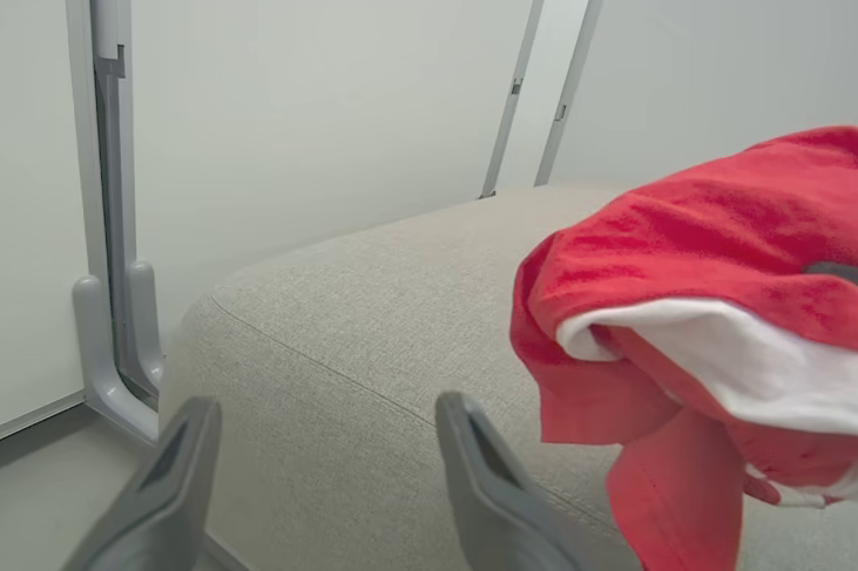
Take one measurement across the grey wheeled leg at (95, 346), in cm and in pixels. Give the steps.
Real span ≈ 19.5 cm
Endpoints: (73, 290), (131, 433)
Apparent span = √((131 − 73)² + (433 − 290)²) = 154 px
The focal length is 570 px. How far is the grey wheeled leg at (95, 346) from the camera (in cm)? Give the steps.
Distance from the camera = focal length × real span ÷ apparent span = 570 × 19.5 ÷ 154 = 72.2 cm
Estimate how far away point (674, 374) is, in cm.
17.4
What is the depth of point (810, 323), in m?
0.15
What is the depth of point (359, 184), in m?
1.07
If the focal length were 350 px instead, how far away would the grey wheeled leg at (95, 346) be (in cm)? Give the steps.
Distance from the camera = focal length × real span ÷ apparent span = 350 × 19.5 ÷ 154 = 44.3 cm
